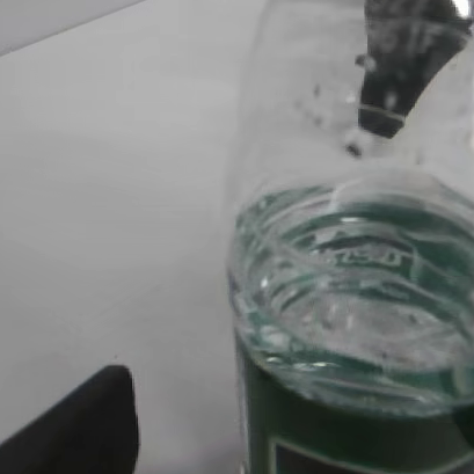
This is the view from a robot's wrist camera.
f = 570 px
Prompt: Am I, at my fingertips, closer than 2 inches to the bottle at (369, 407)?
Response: yes

